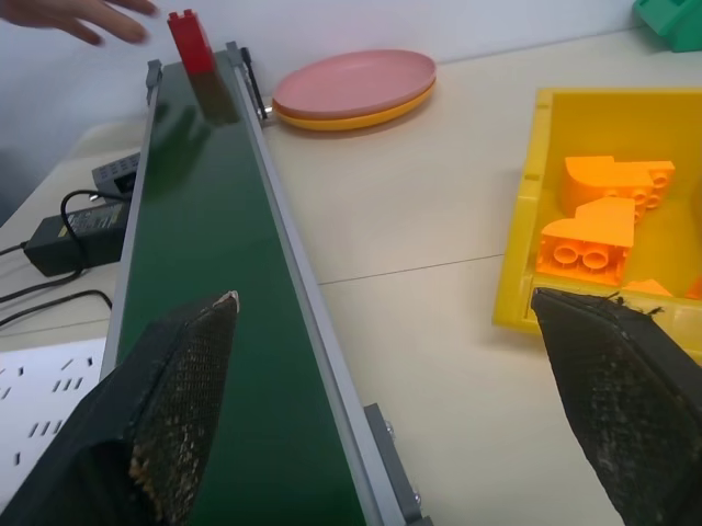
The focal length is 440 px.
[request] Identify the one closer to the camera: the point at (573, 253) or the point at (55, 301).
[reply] The point at (573, 253).
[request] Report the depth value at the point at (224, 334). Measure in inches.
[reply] 3.7 inches.
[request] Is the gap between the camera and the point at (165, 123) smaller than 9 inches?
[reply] No.
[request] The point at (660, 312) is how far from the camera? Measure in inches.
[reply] 7.8 inches.
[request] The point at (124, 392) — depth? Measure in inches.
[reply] 2.4 inches.
